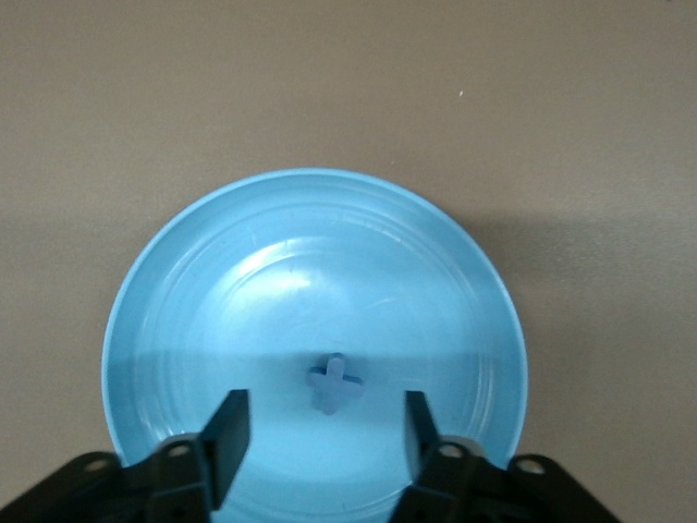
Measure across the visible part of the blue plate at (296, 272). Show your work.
Physical span: about 19.3 cm
Edges: (105, 345), (523, 345)
Apparent span = 523 - 105 = 418 px
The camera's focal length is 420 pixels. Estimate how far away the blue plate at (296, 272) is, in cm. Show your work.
Distance = focal length * physical span / apparent span = 420 * 19.3 / 418 = 19.4 cm
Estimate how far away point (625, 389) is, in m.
0.22
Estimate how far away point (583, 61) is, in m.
0.21
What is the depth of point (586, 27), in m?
0.21
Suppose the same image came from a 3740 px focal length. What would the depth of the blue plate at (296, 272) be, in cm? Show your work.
Distance = focal length * physical span / apparent span = 3740 * 19.3 / 418 = 172.7 cm
